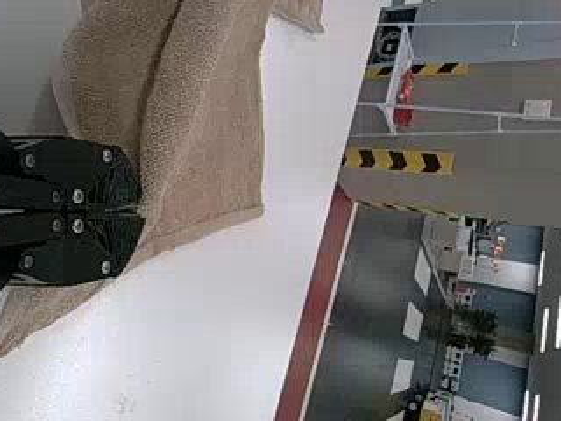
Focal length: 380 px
Seen from the camera, the point at column 537, row 365 lies at a depth of 11.02 meters.
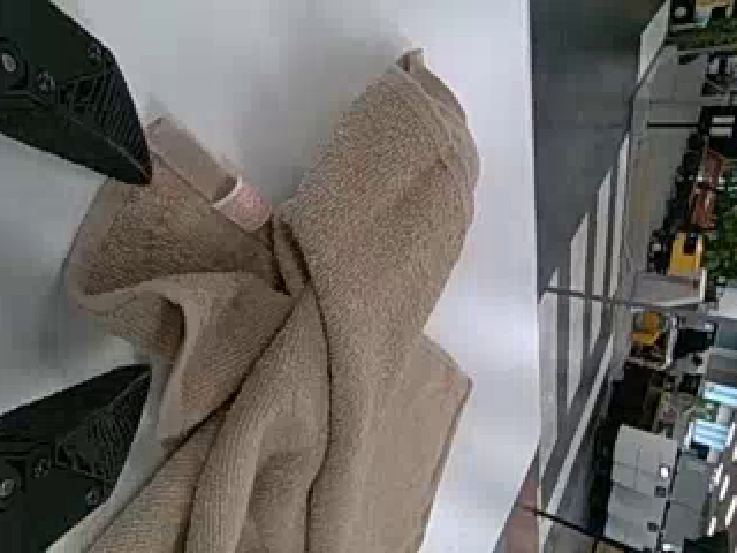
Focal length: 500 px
Seen from the camera, the point at column 164, row 346 lies at a depth of 0.20 meters.
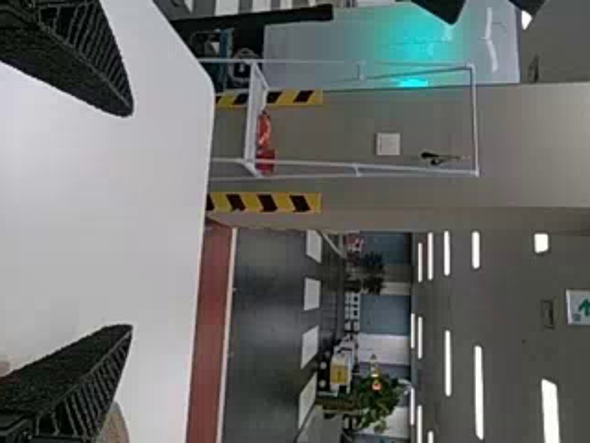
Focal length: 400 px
Seen from the camera, the point at column 463, row 198 lies at a depth of 2.10 meters.
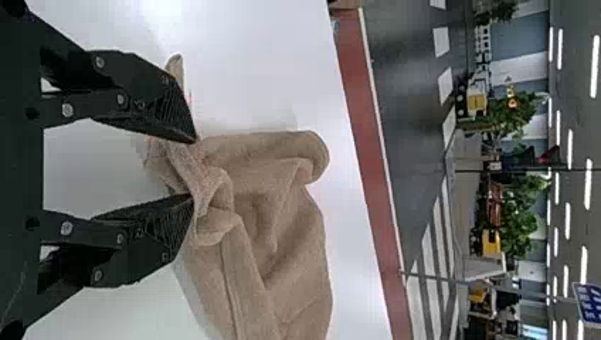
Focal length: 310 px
Seen from the camera, the point at column 519, row 99 lies at a depth of 8.39 meters.
